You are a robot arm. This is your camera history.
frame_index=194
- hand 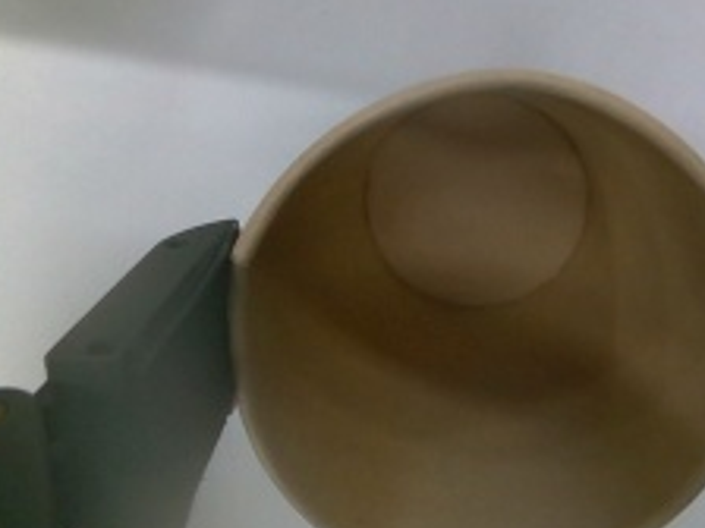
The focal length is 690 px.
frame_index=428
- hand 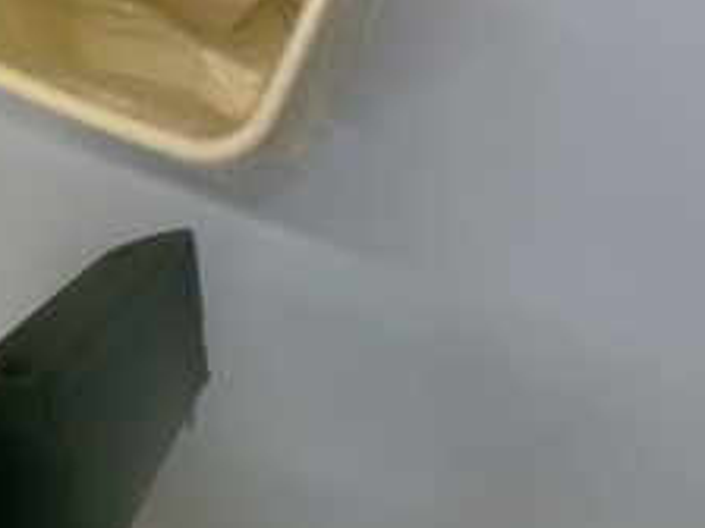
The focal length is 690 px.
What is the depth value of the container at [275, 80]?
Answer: 239 millimeters
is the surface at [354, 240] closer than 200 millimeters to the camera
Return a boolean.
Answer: false
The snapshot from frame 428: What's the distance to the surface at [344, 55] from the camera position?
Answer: 296 millimeters
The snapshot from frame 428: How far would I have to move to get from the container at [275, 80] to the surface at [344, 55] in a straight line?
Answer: 67 millimeters
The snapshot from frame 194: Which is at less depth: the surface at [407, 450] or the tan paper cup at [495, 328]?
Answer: the surface at [407, 450]
